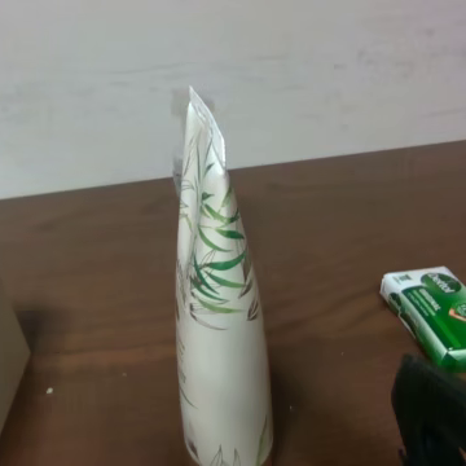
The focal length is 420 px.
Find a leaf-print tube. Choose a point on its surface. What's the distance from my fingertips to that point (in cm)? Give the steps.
Where the fingertips would meet: pixel (184, 385), depth ~ 9.5 cm
Leaf-print tube: pixel (221, 343), depth ~ 17.6 cm
Ahead = object depth - fingertip depth = 17.6 - 9.5 = 8.1 cm
Right of the fingertips ~ 1.6 cm
Down from the fingertips ~ 1.2 cm
Total distance = sqrt(ahead**2 + right**2 + down**2) = sqrt(8.1**2 + 1.6**2 + 1.2**2) = 8.3 cm
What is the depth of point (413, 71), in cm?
55.7
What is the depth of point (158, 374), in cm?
30.8
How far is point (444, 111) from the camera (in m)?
0.589
